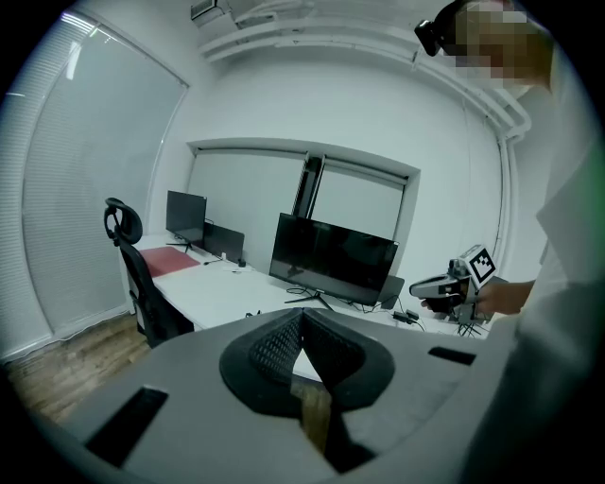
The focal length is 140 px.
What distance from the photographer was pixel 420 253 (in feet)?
2.741

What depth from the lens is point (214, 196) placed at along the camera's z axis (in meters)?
1.268

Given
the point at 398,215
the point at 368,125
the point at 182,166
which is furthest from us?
the point at 182,166

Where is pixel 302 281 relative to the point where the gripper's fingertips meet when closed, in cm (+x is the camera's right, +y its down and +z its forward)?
(-0.2, 16.9, 65.5)

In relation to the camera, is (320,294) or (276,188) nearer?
(320,294)

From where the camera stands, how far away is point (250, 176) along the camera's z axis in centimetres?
117.6

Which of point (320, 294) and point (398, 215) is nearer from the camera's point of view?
point (320, 294)

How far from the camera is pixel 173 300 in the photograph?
484mm

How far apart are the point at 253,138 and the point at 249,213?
2.102 feet

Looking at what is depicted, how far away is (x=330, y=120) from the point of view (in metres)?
0.870

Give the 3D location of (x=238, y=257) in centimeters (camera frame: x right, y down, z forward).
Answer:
(-47.6, 13.0, 104.1)

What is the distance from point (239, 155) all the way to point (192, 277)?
3.740 ft

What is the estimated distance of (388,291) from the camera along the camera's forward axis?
834 mm

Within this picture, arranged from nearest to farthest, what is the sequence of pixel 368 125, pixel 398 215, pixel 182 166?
pixel 368 125
pixel 398 215
pixel 182 166

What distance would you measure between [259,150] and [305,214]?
727 millimetres

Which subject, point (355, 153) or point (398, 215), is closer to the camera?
point (355, 153)

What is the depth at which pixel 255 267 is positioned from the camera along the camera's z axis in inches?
48.29

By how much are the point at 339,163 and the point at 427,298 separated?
3.603 feet

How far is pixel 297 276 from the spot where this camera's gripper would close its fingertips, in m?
0.674

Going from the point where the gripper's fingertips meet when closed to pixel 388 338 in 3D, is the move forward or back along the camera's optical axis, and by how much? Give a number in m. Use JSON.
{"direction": "back", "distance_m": 0.057}

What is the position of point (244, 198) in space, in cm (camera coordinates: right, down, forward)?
(-50.5, -37.3, 120.1)

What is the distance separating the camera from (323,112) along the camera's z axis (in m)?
0.873

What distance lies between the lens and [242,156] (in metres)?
1.184

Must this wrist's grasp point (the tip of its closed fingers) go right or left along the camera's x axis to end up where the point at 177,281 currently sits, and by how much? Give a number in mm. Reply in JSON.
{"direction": "left", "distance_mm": 676}

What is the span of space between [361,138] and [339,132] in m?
0.160

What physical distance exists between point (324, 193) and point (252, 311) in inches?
38.36

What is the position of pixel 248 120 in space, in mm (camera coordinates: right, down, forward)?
(-462, -1055, 993)
